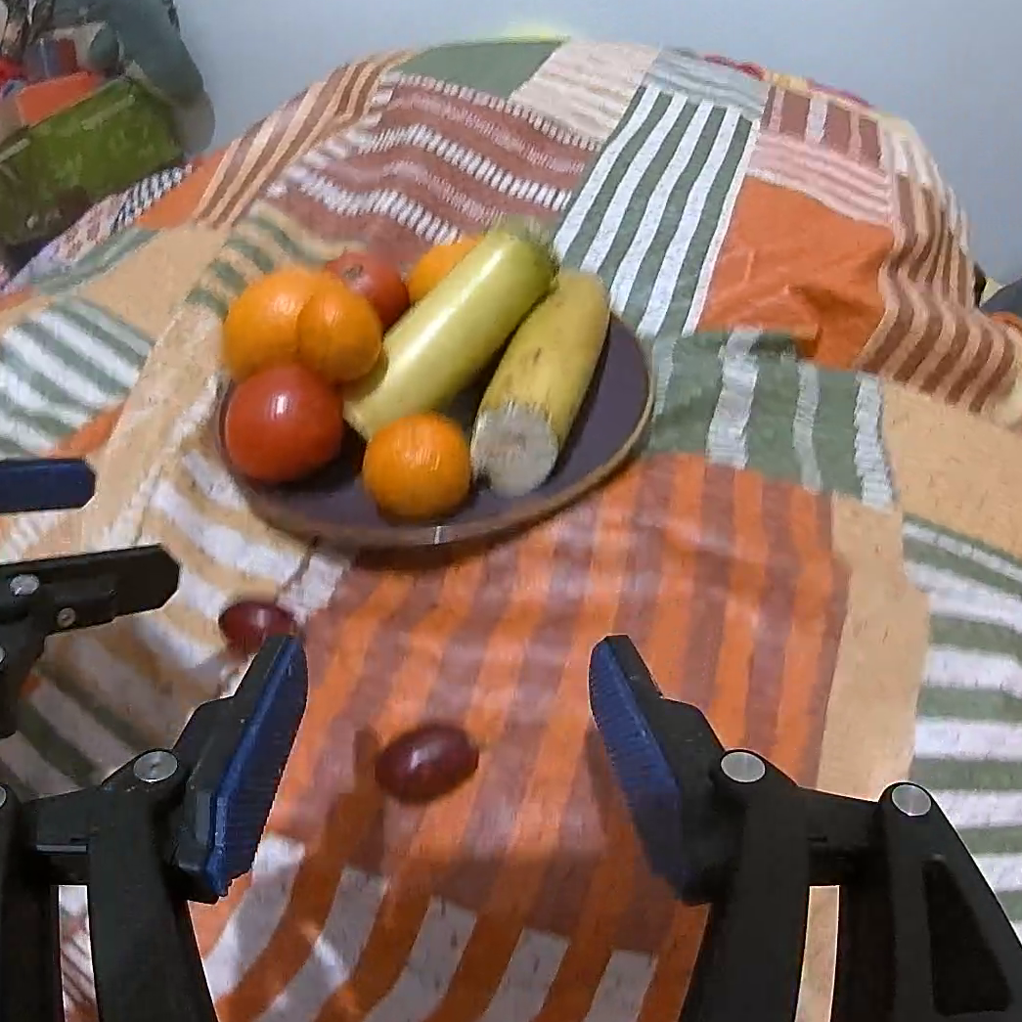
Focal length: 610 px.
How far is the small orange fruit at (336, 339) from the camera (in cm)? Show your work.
Real size: about 3.1 cm
Edge pixels: (315, 370), (365, 298)
Size in pixels = sqrt((365 - 315)^2 + (370 - 298)^2) = 88 px
Distance from the camera = focal length * real size / size in pixels = 610 * 3.1 / 88 = 21.5 cm
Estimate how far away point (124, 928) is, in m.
0.04
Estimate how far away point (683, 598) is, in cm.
18.5
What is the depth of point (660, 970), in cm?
11.0
